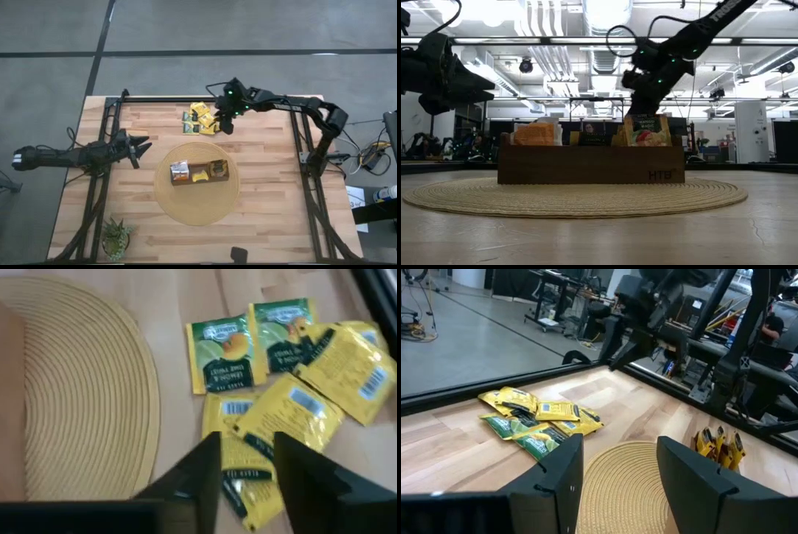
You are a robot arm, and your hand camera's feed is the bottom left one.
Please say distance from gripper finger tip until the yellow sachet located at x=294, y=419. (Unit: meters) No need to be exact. approx. 0.11 meters
